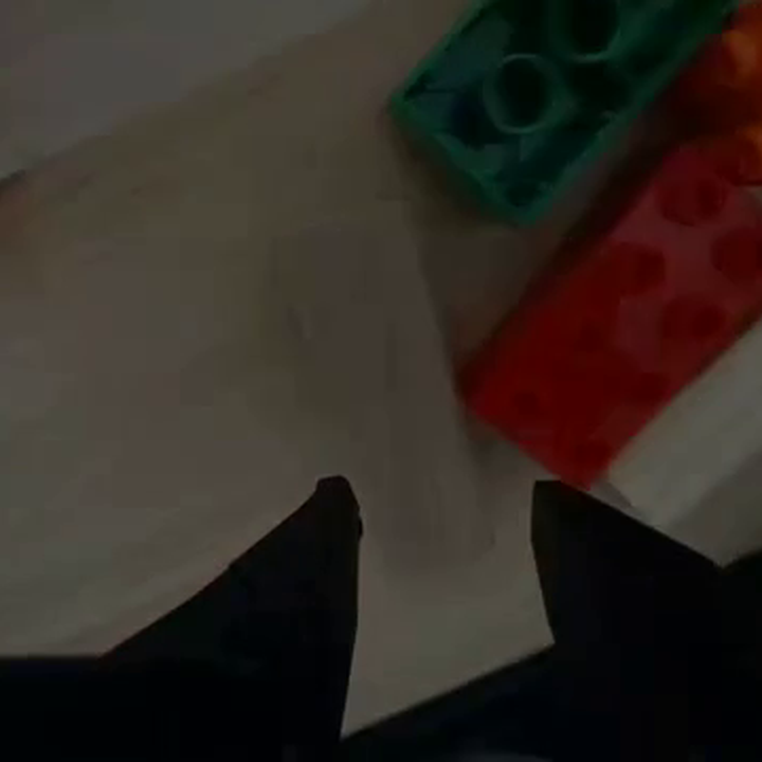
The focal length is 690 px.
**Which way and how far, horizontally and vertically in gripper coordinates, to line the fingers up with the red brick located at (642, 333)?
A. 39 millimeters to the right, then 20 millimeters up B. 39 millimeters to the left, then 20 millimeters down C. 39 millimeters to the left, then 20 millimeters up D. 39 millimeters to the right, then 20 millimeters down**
A

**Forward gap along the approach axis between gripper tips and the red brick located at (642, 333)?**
30 millimeters

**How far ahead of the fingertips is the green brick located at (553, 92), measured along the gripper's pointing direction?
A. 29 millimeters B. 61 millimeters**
A

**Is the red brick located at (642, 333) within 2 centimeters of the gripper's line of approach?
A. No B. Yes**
A

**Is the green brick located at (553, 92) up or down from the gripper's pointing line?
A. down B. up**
B

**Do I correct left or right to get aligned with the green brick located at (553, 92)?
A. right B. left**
A

